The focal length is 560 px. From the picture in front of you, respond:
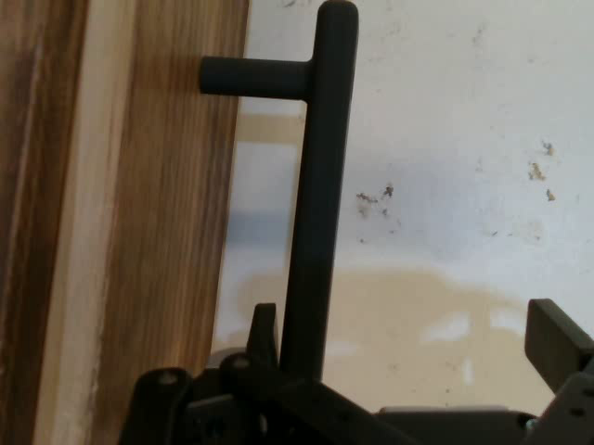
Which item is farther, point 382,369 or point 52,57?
point 382,369

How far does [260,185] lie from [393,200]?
64mm

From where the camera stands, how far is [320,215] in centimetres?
18.4

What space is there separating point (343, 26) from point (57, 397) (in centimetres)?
14.5

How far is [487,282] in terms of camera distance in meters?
0.25

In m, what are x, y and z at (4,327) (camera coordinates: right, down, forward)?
(-0.071, 0.026, 0.137)

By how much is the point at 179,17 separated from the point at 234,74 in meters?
0.03

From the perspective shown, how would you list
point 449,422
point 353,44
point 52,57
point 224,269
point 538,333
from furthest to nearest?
point 224,269
point 353,44
point 538,333
point 52,57
point 449,422

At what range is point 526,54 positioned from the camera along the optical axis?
253mm

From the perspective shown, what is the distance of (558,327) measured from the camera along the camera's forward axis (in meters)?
0.15

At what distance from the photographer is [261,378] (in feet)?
0.39

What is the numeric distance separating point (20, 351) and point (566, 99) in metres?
0.23

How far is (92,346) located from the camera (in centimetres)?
15.7

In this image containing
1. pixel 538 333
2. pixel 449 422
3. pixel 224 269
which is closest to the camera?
pixel 449 422

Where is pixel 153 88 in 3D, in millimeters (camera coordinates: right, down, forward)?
(-45, -42, 177)

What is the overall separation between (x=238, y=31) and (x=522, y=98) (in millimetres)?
134

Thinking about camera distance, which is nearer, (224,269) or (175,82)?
(175,82)

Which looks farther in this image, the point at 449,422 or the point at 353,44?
the point at 353,44

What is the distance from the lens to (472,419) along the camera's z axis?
0.358 feet

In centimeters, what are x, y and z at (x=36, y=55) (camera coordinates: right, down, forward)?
(-6.4, -4.1, 14.0)

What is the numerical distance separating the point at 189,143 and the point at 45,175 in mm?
77

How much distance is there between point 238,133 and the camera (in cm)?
27.5

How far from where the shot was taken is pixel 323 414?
0.338ft
